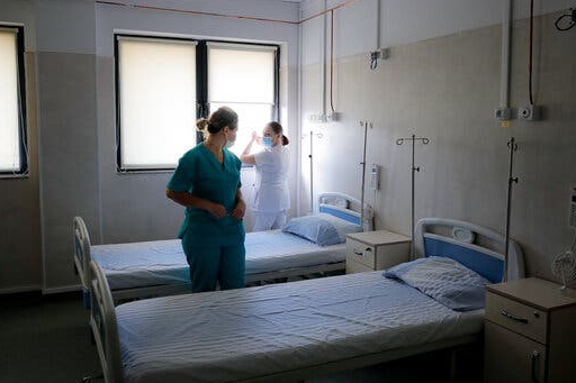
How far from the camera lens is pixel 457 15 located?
11.2 ft

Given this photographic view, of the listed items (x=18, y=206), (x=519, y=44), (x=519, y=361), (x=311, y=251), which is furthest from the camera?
(x=18, y=206)

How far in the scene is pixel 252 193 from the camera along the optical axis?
5749 millimetres

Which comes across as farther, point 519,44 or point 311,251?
point 311,251

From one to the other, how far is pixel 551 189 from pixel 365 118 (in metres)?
1.94

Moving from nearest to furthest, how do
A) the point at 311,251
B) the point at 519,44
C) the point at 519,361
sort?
1. the point at 519,361
2. the point at 519,44
3. the point at 311,251

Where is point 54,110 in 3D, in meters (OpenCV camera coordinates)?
(-2.02, -0.70, 4.76)

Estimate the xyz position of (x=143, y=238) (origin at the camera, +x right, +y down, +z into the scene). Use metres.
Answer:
(-1.42, 0.47, 5.38)

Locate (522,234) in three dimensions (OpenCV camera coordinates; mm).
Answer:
(1312, 239, 2984)

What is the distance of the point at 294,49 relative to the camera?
5.72 metres

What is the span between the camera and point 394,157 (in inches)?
163

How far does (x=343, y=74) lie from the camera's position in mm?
4843

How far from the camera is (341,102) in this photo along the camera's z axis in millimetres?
4887

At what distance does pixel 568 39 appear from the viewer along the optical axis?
2694 millimetres

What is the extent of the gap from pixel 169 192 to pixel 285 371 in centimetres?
133

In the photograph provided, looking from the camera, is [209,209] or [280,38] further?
[280,38]

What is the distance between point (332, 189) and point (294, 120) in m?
1.07

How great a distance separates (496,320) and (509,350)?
15 centimetres

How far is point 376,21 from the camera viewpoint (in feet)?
14.0

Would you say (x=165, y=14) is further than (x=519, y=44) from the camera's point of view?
Yes

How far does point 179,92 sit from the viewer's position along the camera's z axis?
549cm

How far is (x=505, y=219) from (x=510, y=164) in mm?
321

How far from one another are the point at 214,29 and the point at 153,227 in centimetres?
206
